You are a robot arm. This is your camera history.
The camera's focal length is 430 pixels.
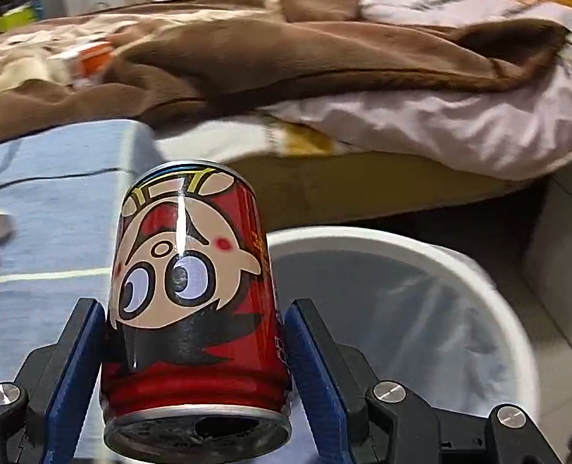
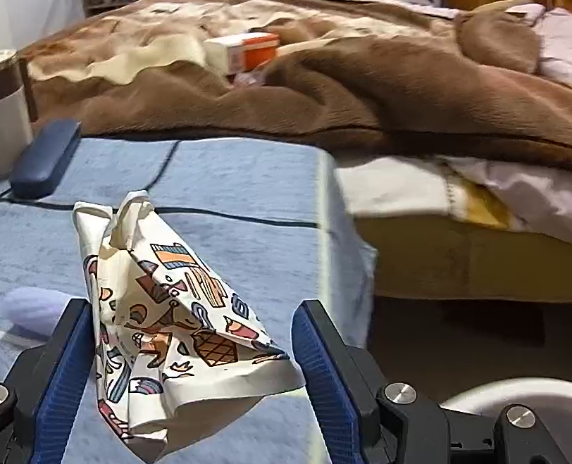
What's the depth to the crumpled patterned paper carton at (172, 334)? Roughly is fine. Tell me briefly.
Approximately 104 millimeters.

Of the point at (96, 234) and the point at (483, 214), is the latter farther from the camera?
Yep.

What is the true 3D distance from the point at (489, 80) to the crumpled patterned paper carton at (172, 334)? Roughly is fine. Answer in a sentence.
The distance is about 641 millimeters.

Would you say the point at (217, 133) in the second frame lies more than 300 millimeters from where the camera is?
Yep.

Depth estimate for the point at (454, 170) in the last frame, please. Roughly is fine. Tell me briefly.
Somewhere near 633 millimeters.

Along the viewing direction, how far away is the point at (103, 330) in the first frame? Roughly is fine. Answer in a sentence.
I'd estimate 105 millimeters.

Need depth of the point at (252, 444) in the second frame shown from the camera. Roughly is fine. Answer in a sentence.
The camera is 208 millimeters from the point at (252, 444) in the second frame shown.

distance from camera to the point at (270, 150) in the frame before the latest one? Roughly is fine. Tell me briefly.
About 679 millimeters.

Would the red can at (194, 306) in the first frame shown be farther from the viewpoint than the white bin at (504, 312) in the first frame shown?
Nope.

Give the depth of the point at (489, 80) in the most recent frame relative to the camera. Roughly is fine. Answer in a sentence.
The point at (489, 80) in the most recent frame sits about 584 millimeters away.

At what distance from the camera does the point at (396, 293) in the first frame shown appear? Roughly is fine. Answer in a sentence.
It's roughly 312 millimeters from the lens.

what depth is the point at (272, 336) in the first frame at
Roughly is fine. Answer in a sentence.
It's roughly 107 millimeters from the lens.

